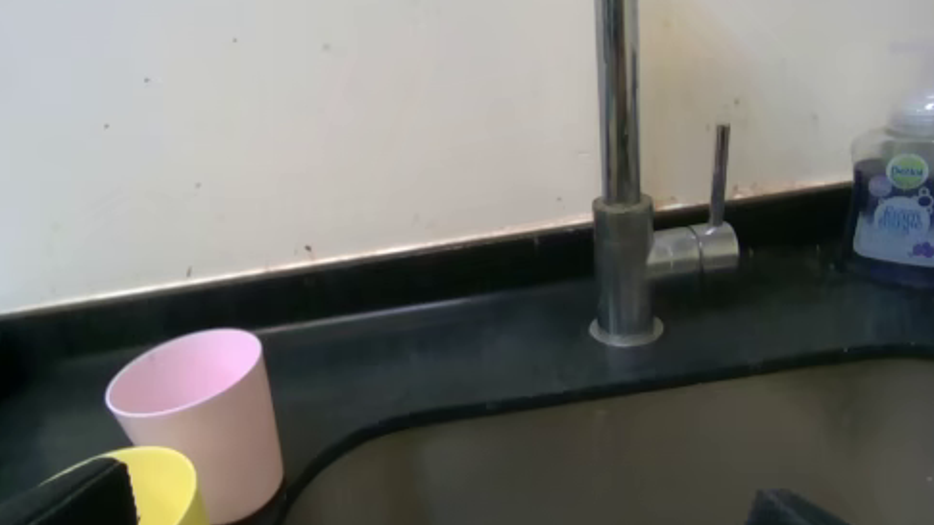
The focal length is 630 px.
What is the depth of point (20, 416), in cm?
46.4
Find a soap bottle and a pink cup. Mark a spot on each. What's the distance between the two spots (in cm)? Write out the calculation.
Soap bottle: at (925, 158), depth: about 39.5 cm
Pink cup: at (216, 414), depth: about 30.2 cm
Difference in the image plane: about 43.9 cm
Depth difference = 39.5 - 30.2 = 9.3 cm
Straight-line distance = sqrt(difference in the image plane^2 + depth difference^2) = sqrt(43.9^2 + 9.3^2) = 44.9 cm
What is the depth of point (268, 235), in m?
0.50
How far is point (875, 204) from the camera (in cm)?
42.0
